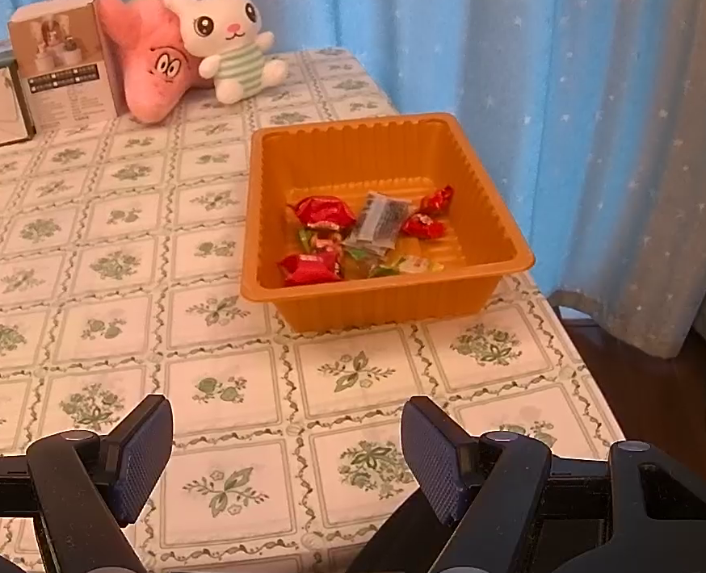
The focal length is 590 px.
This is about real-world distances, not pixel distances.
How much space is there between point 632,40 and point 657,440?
87.8 centimetres

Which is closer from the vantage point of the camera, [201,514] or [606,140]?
[201,514]

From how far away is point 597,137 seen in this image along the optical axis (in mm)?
1191

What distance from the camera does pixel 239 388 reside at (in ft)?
1.45

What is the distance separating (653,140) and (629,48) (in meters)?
0.21

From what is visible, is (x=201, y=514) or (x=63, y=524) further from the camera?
(x=201, y=514)

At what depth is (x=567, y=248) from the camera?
1389 mm

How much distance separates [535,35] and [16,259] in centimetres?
90.7

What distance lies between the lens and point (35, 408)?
425mm

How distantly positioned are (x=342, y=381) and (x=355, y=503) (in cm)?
10.4

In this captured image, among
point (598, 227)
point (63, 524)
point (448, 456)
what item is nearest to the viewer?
point (63, 524)

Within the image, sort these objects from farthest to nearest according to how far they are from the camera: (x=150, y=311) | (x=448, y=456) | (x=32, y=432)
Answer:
(x=150, y=311) > (x=32, y=432) > (x=448, y=456)

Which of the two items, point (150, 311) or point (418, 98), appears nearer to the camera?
point (150, 311)

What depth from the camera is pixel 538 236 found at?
4.391 feet

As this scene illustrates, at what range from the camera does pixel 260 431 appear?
0.41 meters

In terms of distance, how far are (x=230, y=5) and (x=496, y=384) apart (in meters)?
0.64

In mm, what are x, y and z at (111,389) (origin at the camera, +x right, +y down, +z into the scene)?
(-186, 82, 442)

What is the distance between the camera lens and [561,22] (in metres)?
1.00

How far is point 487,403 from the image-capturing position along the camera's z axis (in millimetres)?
423

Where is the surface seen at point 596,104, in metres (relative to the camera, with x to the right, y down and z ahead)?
(0.507, -0.365, 1.136)

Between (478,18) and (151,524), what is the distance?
3.222 feet

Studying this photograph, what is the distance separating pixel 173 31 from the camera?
2.598 ft

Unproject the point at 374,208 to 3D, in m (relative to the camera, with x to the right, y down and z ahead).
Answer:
(0.021, -0.073, 0.571)
